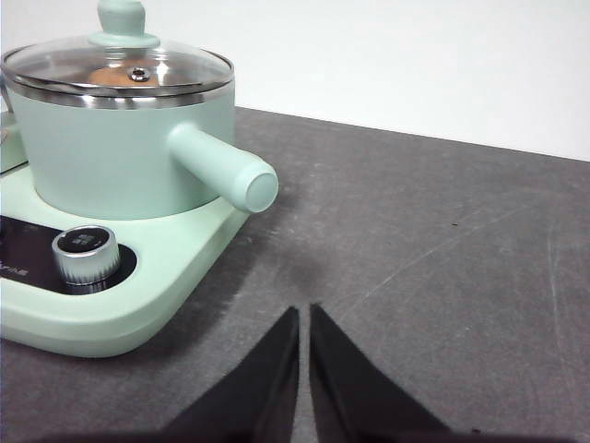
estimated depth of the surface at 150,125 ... 26.5 cm
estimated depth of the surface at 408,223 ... 44.0 cm
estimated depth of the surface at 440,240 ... 41.8 cm
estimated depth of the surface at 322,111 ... 72.0 cm
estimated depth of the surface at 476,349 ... 29.7 cm
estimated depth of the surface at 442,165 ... 59.0 cm
